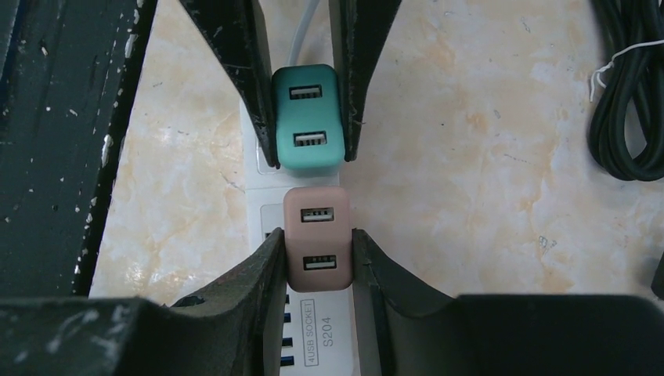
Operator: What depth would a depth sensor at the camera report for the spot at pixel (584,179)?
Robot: ~0.215 m.
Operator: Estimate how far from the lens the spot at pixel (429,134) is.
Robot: ~0.210 m.
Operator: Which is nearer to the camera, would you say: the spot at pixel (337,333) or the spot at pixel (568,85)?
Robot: The spot at pixel (337,333).
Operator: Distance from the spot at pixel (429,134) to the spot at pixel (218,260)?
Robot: ~0.148 m.
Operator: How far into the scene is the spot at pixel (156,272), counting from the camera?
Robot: ~0.196 m.
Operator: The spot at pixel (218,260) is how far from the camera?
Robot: ~0.199 m.
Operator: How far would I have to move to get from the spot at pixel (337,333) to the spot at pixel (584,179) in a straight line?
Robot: ~0.184 m.
